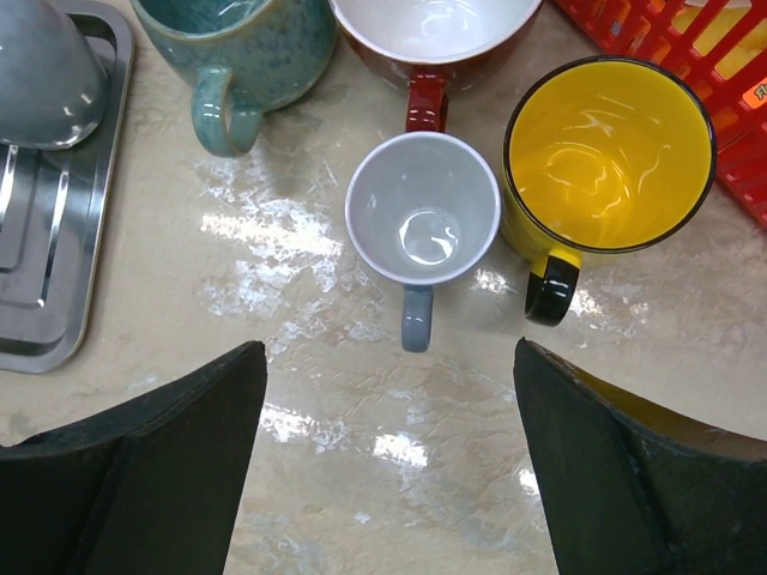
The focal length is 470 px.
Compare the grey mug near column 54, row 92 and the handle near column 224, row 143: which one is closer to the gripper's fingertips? The handle.
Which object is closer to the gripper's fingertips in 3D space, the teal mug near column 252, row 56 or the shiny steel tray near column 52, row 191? The teal mug.
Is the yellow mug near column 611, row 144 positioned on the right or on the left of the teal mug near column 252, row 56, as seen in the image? Right.
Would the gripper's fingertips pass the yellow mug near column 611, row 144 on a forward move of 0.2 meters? Yes.
